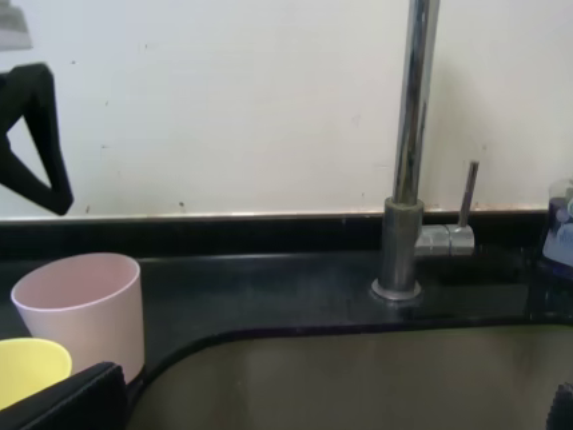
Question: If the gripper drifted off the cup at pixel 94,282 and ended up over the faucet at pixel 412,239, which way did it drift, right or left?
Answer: Right.

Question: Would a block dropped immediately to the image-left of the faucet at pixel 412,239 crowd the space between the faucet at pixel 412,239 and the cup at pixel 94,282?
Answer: Yes.

